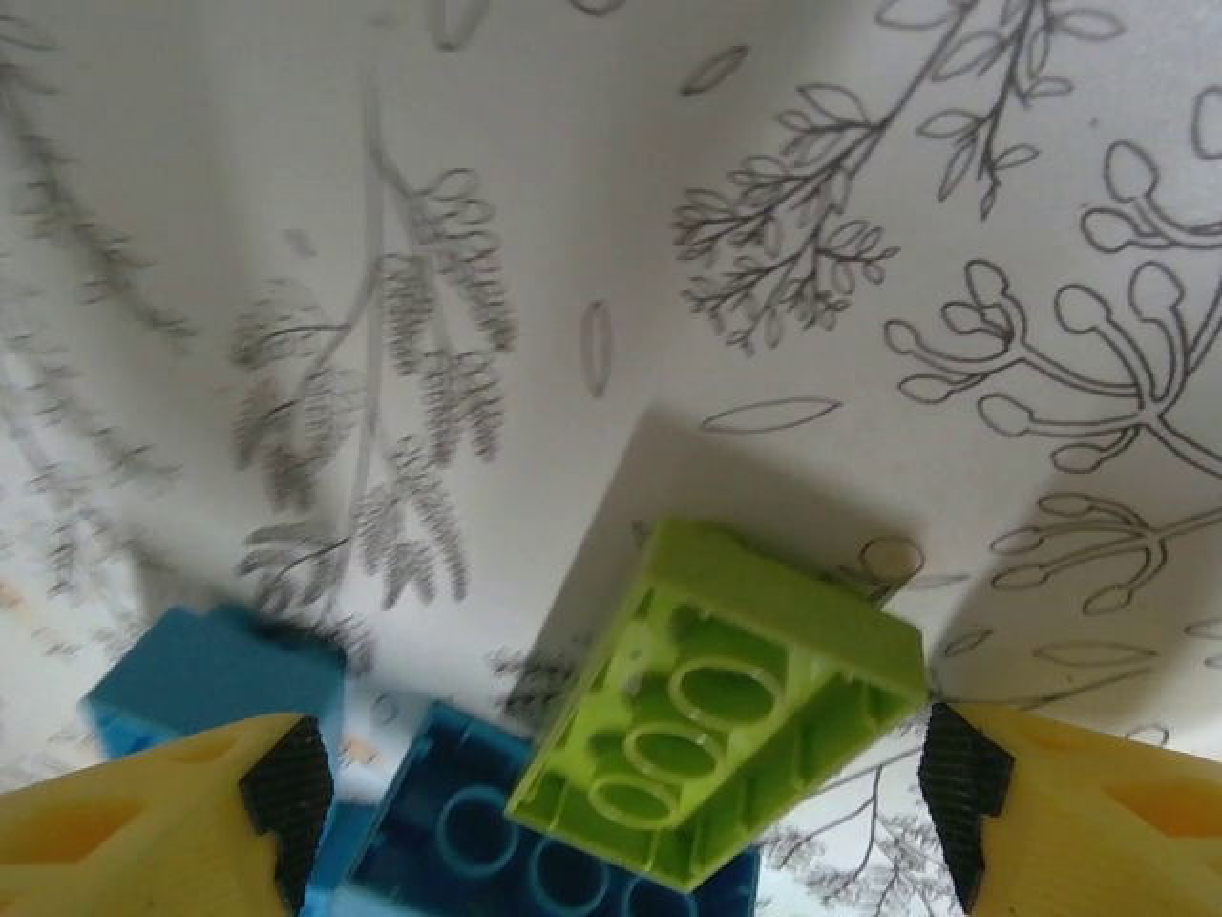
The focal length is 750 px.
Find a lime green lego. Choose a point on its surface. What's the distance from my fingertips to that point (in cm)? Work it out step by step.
Where the fingertips would meet: pixel (626, 742), depth ≈ 9.3 cm
Lime green lego: pixel (739, 677), depth ≈ 8.9 cm
Ahead = object depth - fingertip depth = 8.9 - 9.3 = -0.4 cm
Right of the fingertips ≈ 1.4 cm
Down from the fingertips ≈ -0.9 cm
Straight-line distance = √(ahead² + right² + down²) = √((-0.4)² + 1.4² + (-0.9)²) = 1.7 cm
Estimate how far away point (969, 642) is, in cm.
8.7
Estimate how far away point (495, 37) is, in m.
0.06
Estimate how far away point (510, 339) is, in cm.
7.8
